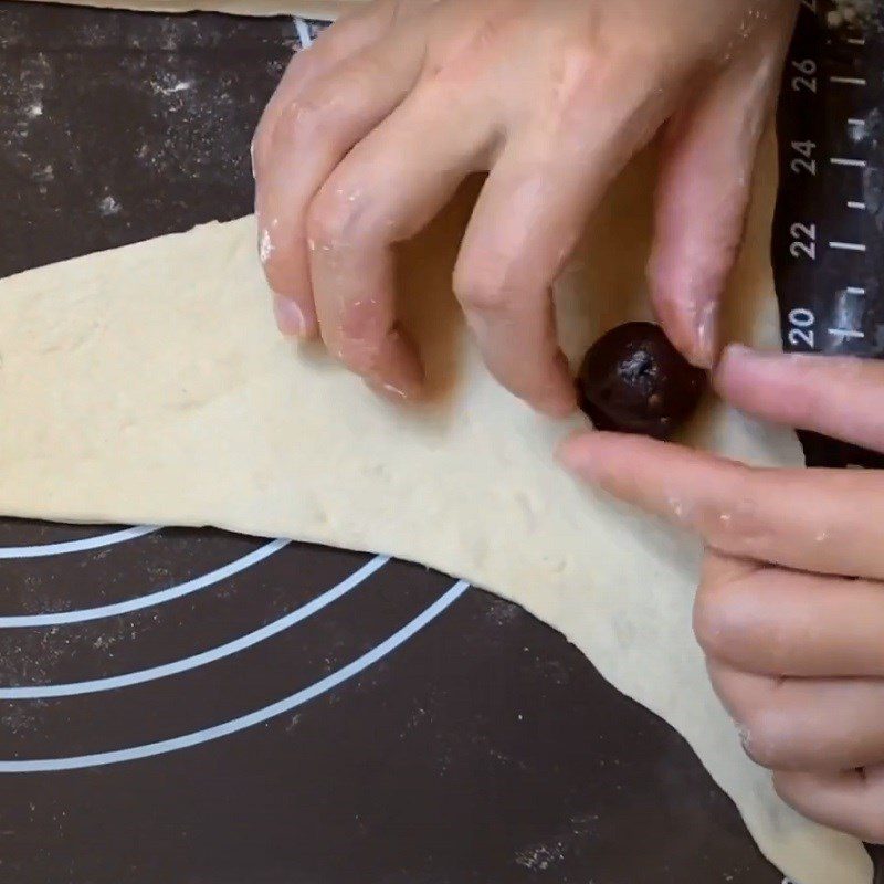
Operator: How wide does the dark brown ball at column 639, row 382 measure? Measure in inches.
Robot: Probably around 1.1 inches.
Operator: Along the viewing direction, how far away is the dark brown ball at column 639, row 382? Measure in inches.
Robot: 13.8 inches.
